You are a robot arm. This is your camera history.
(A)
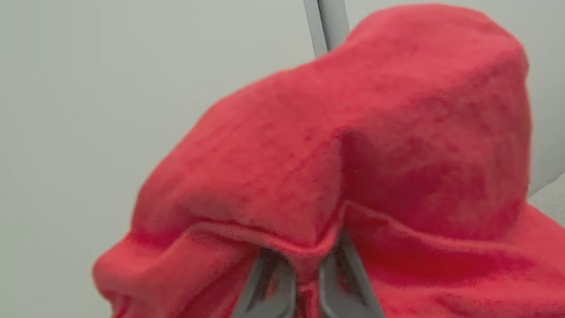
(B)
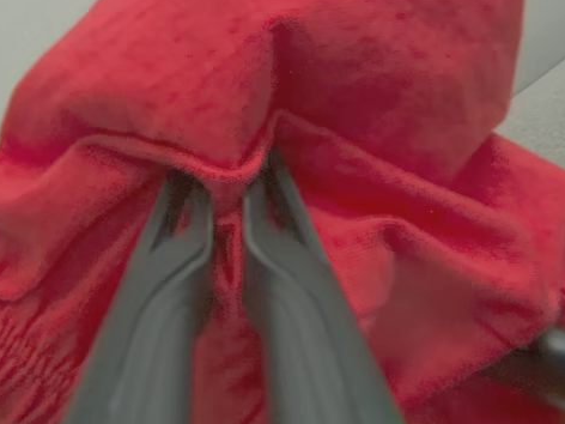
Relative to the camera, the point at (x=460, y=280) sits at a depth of 10.2 cm.
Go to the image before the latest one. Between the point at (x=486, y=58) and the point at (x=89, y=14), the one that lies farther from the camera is the point at (x=89, y=14).
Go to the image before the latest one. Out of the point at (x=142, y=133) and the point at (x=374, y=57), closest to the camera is the point at (x=374, y=57).
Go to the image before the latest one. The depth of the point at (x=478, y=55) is 10.0 cm.
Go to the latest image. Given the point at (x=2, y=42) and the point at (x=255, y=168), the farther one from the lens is the point at (x=2, y=42).
